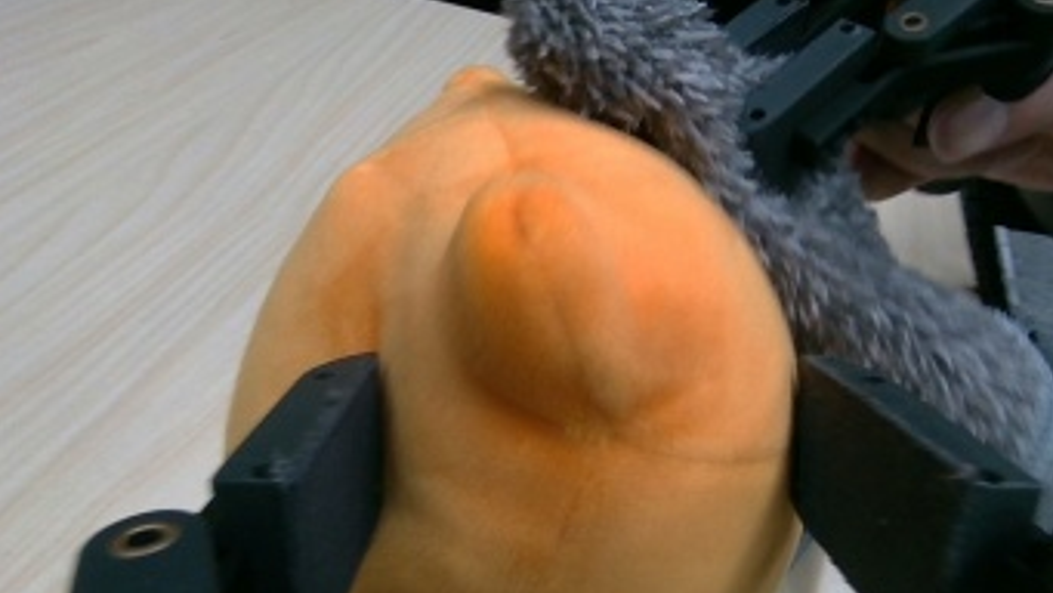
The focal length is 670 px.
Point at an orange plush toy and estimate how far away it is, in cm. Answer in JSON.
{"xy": [517, 257], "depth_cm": 7.9}
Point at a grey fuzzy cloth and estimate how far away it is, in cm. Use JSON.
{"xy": [625, 54], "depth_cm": 11.9}
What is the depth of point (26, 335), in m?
0.230
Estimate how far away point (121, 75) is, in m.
0.357
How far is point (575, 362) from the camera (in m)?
0.080
